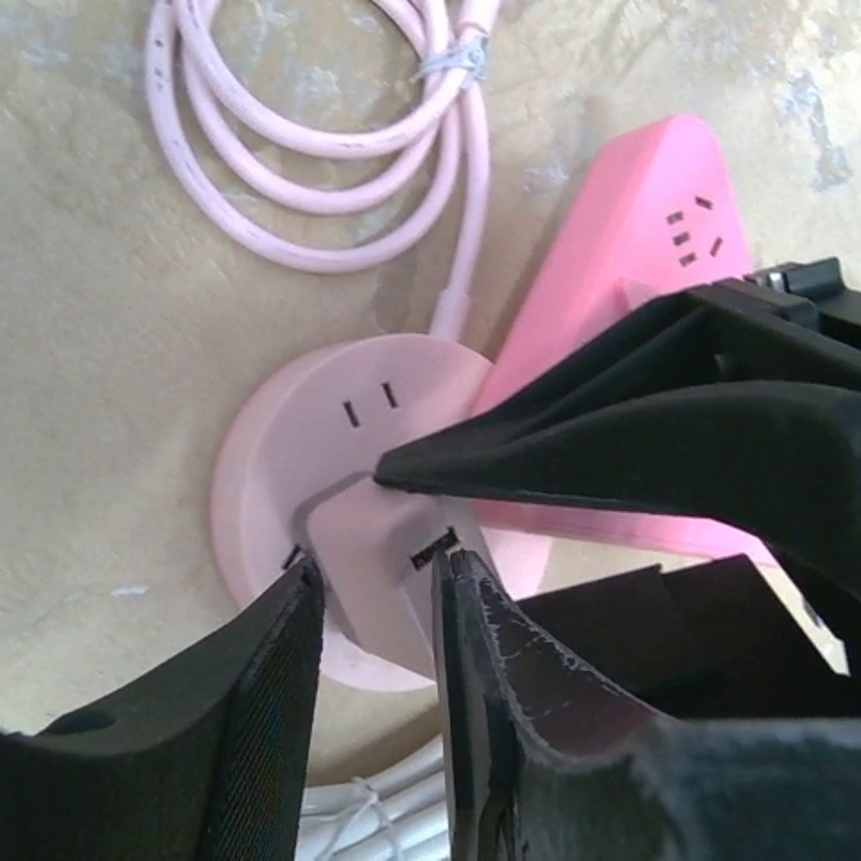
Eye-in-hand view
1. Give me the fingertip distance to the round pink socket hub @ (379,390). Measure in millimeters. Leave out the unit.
70
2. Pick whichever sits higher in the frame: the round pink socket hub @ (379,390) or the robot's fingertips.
the round pink socket hub @ (379,390)
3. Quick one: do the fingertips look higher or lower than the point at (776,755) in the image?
higher
